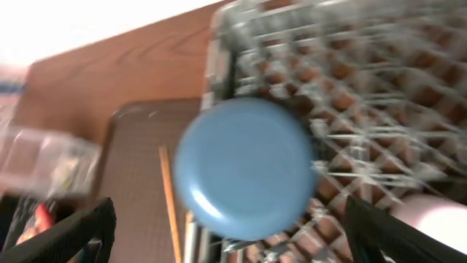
With respect to the gripper, is the light blue cup seen at (245, 174) located on the left or on the right?
Right.
Determine the axial distance between the fingertips and the light blue cup seen at (245, 174). In mm, please.
167 mm.
